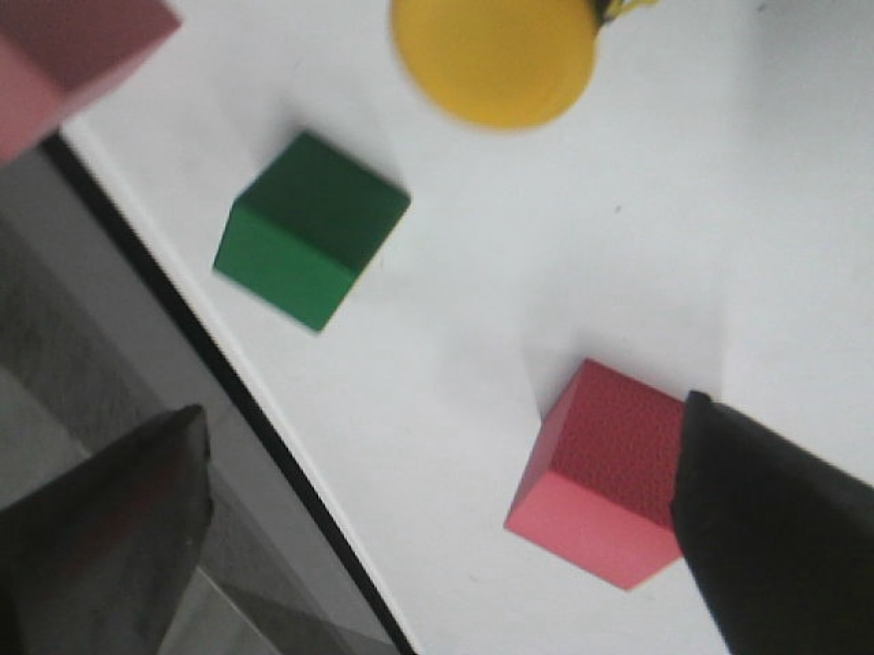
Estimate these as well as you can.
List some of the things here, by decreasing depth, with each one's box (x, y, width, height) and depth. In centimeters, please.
pink block: [505, 360, 179, 230], 24.0 cm
green block: [214, 132, 196, 198], 22.1 cm
pink block: [0, 0, 179, 162], 19.5 cm
yellow cup: [392, 0, 261, 128], 11.5 cm

